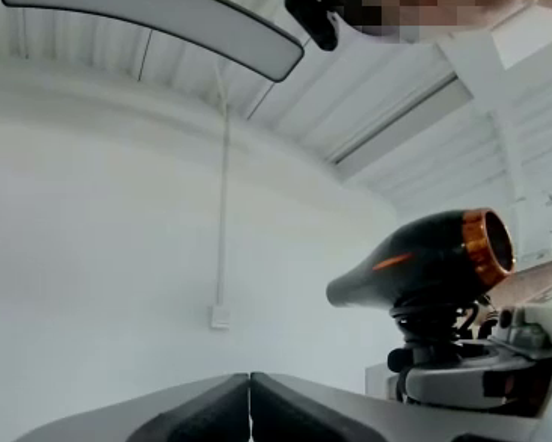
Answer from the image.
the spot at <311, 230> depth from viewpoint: 1.43 m
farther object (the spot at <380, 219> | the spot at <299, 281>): The spot at <380, 219>
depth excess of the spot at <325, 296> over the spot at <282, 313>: 0.22 m
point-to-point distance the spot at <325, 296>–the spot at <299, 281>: 0.21 m
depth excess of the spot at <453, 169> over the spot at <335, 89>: 0.66 m
